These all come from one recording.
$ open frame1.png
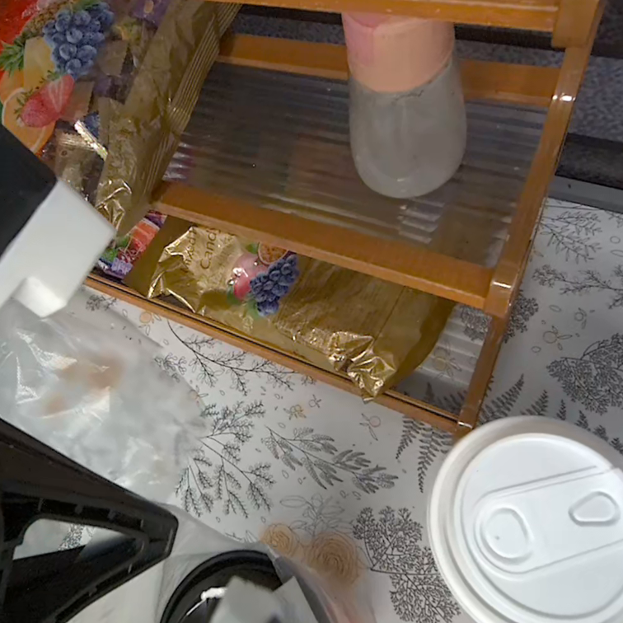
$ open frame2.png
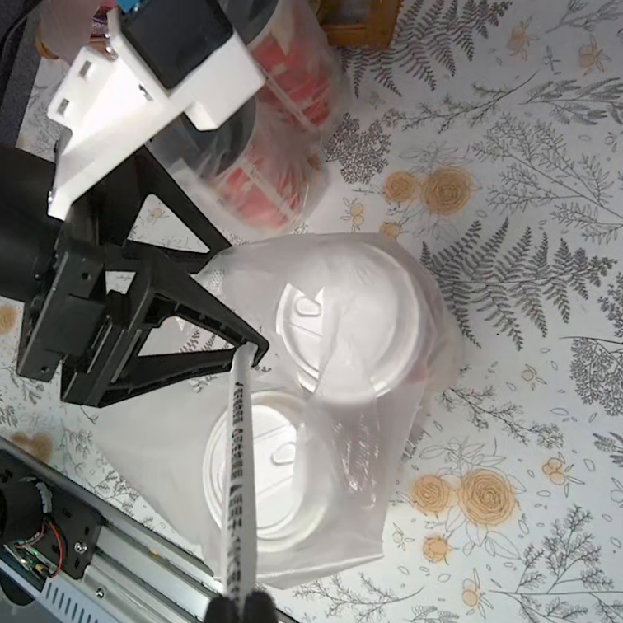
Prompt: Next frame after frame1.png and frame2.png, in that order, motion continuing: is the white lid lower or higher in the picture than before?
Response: Higher.

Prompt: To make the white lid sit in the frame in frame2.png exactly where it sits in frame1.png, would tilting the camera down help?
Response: No.

